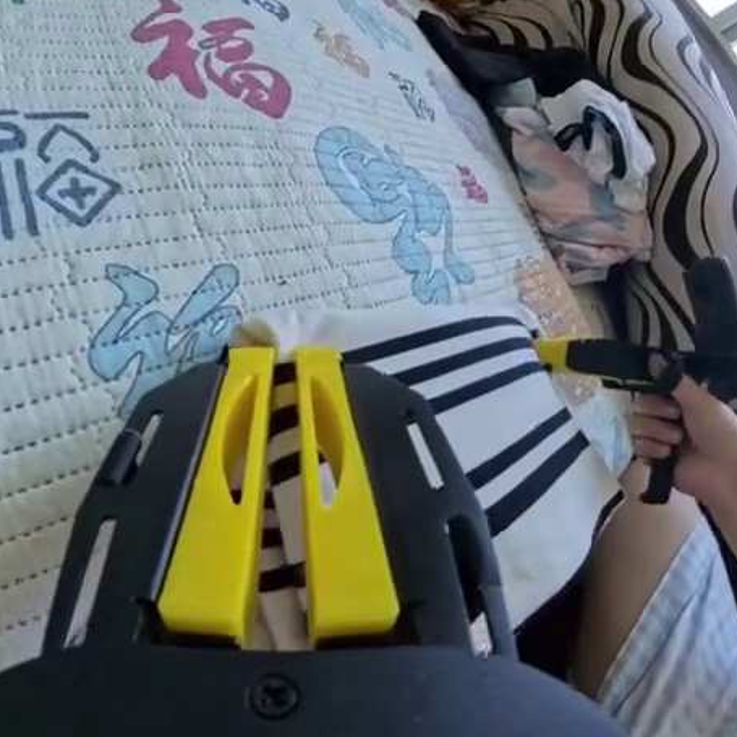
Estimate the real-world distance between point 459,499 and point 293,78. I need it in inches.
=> 12 inches
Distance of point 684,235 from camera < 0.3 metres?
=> No
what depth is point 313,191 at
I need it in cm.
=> 24 centimetres
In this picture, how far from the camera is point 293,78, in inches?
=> 11 inches
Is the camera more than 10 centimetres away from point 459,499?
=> No
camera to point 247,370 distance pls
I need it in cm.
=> 11 centimetres
